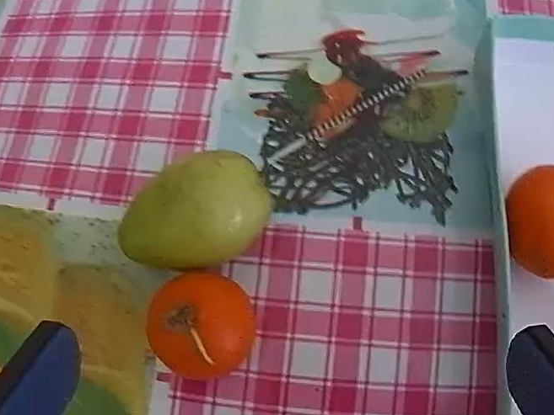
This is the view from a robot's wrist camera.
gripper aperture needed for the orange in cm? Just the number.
3.5

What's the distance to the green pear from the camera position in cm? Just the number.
16.1

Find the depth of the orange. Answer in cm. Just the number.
14.9

